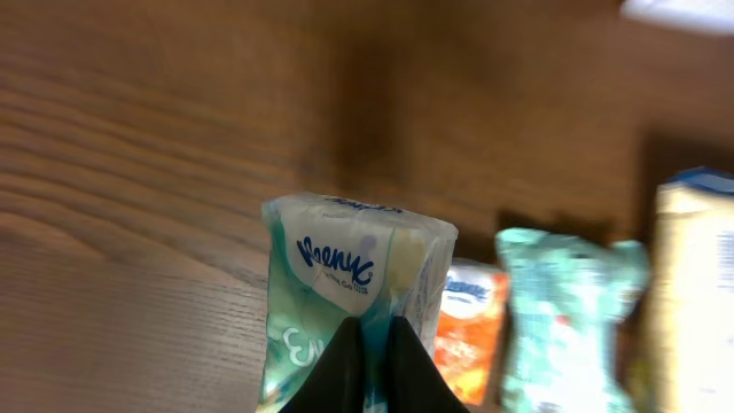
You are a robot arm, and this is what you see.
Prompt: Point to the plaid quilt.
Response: I can't see the plaid quilt here.

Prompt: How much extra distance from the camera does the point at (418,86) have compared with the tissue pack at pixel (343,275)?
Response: around 4.5 inches

